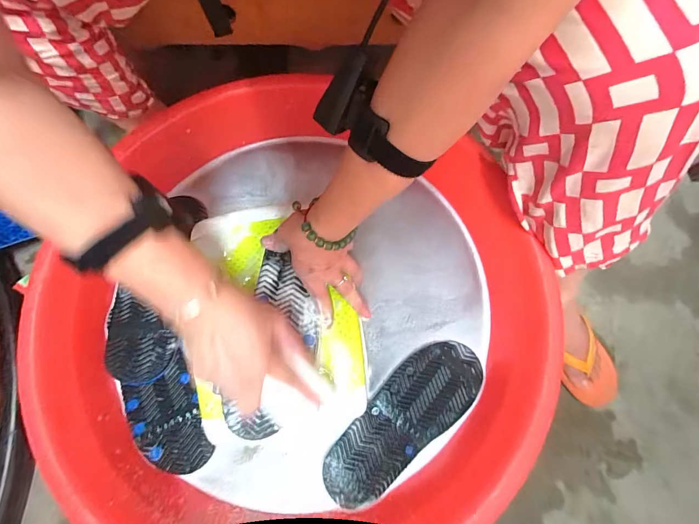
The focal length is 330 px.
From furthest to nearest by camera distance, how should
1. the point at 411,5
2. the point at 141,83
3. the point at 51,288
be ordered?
1. the point at 141,83
2. the point at 51,288
3. the point at 411,5

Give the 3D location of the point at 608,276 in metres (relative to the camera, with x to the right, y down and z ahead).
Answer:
(0.515, 0.028, 0.680)

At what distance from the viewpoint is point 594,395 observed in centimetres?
58.8

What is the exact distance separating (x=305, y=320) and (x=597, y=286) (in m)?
0.621

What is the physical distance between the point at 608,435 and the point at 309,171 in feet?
2.311

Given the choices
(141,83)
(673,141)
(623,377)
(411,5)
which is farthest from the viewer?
(623,377)

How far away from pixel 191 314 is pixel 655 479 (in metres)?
0.801

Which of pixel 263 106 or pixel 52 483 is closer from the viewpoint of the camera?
pixel 52 483

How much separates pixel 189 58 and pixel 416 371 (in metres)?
0.753

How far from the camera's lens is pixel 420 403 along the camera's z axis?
0.462m

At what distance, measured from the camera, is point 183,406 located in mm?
441

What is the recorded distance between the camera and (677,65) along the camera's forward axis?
22.2cm

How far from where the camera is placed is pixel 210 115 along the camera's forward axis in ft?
1.616

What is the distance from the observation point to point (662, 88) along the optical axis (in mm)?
232

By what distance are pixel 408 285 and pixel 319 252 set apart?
222mm

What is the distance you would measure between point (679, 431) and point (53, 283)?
103.4 centimetres

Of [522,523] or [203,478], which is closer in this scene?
[203,478]

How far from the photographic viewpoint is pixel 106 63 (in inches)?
16.09

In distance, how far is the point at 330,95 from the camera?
282mm

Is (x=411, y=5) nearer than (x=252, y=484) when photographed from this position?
Yes

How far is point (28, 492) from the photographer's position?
1.684 feet

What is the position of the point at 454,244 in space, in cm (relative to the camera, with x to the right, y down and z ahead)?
(17.1, -3.0, 54.8)

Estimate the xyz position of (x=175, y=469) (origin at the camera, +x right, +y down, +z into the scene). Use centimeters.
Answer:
(-21.9, 25.9, 42.1)
